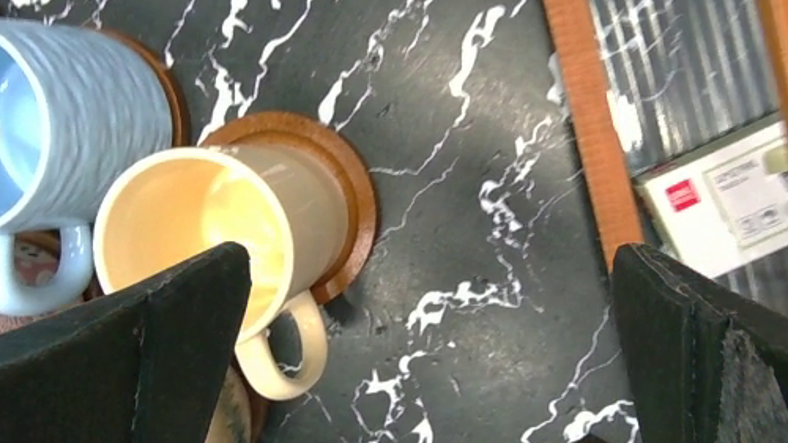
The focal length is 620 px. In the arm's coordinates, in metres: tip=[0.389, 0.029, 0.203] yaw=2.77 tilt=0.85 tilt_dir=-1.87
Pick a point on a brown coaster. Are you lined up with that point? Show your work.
Brown coaster: pixel (289, 130)
Going straight down, the gripper lands at: (465, 202)
Gap right in the picture ≈ -0.093 m
Gap up in the picture ≈ 0.038 m
Picture right, in the arm's axes = (cos(yaw), sin(yaw)) = (cos(2.77), sin(2.77)) = (-0.932, 0.363)
Picture up, in the arm's axes = (-sin(yaw), cos(yaw)) = (-0.363, -0.932)
Move = gap right × picture right + gap up × picture up = -0.093 × (-0.932, 0.363) + 0.038 × (-0.363, -0.932) = (0.073, -0.069) m
Goal = tip + move = (0.389, 0.029) + (0.073, -0.069) = (0.462, -0.040) m
Length of the move = √(0.073² + (-0.069)²) = 0.100 m
Lined up (within 0.02 m)? 0.100 ≥ 0.02, so no
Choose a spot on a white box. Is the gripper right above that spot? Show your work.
White box: pixel (722, 202)
Going straight down, the gripper lands at: (465, 202)
Gap right in the picture ≈ 0.123 m
Gap up in the picture ≈ 0.004 m
Picture right, in the arm's axes = (cos(yaw), sin(yaw)) = (cos(2.77), sin(2.77)) = (-0.932, 0.363)
Picture up, in the arm's axes = (-sin(yaw), cos(yaw)) = (-0.363, -0.932)
Move = gap right × picture right + gap up × picture up = 0.123 × (-0.932, 0.363) + 0.004 × (-0.363, -0.932) = (-0.116, 0.041) m
Goal = tip + move = (0.389, 0.029) + (-0.116, 0.041) = (0.273, 0.070) m
Length of the move = √((-0.116)² + 0.041²) = 0.123 m
Lined up (within 0.02 m)? 0.123 ≥ 0.02, so no
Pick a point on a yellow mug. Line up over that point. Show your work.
Yellow mug: pixel (186, 201)
Going straight down, the gripper lands at: (465, 202)
Gap right in the picture ≈ -0.120 m
Gap up in the picture ≈ 0.004 m
Picture right, in the arm's axes = (cos(yaw), sin(yaw)) = (cos(2.77), sin(2.77)) = (-0.932, 0.363)
Picture up, in the arm's axes = (-sin(yaw), cos(yaw)) = (-0.363, -0.932)
Move = gap right × picture right + gap up × picture up = -0.120 × (-0.932, 0.363) + 0.004 × (-0.363, -0.932) = (0.110, -0.047) m
Goal = tip + move = (0.389, 0.029) + (0.110, -0.047) = (0.499, -0.018) m
Length of the move = √(0.110² + (-0.047)²) = 0.120 m
Lined up before moving (within 0.02 m)? 0.120 ≥ 0.02, so no
